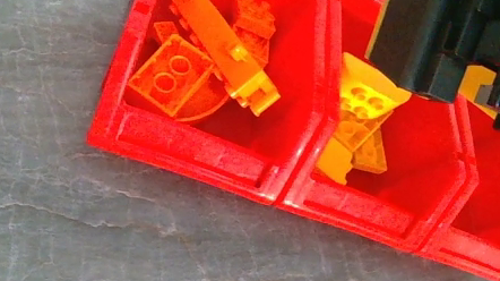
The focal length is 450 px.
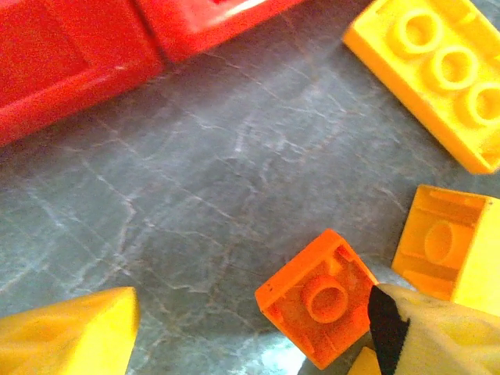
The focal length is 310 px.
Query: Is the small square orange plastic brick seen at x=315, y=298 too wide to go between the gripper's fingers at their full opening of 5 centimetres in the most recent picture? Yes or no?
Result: no
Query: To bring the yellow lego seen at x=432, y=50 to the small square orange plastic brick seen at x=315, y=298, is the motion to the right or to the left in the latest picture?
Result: left
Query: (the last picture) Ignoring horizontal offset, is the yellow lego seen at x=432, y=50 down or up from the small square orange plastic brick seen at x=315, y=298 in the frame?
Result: up
